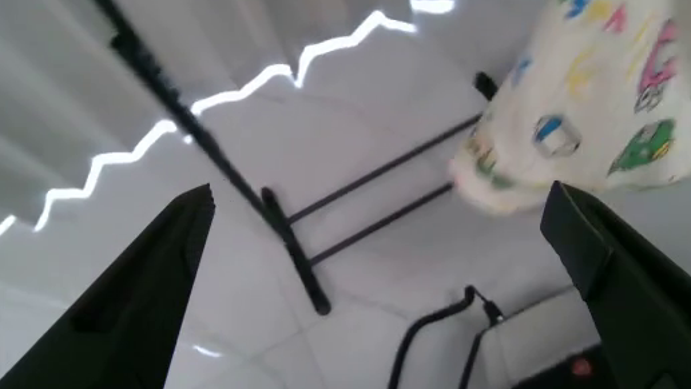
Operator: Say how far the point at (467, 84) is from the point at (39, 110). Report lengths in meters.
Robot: about 1.202 meters
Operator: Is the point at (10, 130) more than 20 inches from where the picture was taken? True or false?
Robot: true
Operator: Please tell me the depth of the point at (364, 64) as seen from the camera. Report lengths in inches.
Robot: about 55.4 inches
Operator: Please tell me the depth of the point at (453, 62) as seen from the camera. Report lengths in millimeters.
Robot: about 1354 millimeters
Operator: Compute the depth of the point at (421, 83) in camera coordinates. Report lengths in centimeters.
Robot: about 134.0 centimeters
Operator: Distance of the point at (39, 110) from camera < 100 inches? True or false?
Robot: true
